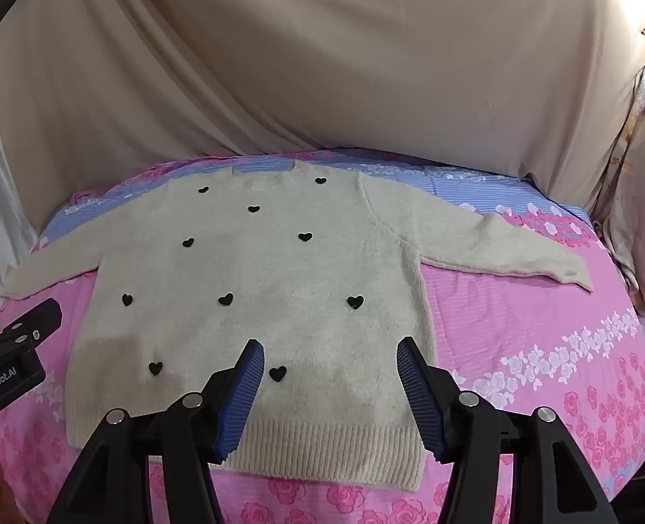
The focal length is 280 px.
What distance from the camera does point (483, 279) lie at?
36.9 cm

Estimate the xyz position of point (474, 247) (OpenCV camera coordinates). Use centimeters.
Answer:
(24.1, -2.6, 39.8)

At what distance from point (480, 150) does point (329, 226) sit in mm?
373

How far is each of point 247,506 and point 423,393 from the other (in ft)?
0.801

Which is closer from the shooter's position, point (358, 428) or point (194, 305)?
point (358, 428)

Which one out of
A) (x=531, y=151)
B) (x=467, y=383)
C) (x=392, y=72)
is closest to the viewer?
(x=467, y=383)

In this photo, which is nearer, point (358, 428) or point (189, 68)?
point (358, 428)

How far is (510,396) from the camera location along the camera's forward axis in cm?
25.3

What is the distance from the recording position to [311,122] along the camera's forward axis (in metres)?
0.502

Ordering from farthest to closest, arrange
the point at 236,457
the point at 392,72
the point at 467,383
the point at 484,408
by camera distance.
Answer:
the point at 392,72
the point at 467,383
the point at 236,457
the point at 484,408

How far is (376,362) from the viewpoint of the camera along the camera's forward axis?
285mm

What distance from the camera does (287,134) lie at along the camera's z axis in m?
0.557

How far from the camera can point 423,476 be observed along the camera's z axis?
0.205 meters

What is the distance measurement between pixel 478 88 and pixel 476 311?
388 mm

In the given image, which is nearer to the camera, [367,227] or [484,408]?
[484,408]

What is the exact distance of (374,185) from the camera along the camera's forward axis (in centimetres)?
48.6

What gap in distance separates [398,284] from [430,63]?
1.202 ft

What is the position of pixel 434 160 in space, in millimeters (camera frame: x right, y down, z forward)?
(235, -220, 537)

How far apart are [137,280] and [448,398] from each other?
0.418 meters

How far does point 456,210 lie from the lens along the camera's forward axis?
459mm

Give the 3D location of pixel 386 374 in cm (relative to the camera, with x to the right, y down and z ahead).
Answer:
(6.7, 12.0, 27.6)

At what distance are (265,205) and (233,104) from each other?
243mm

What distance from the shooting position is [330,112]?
46.7cm
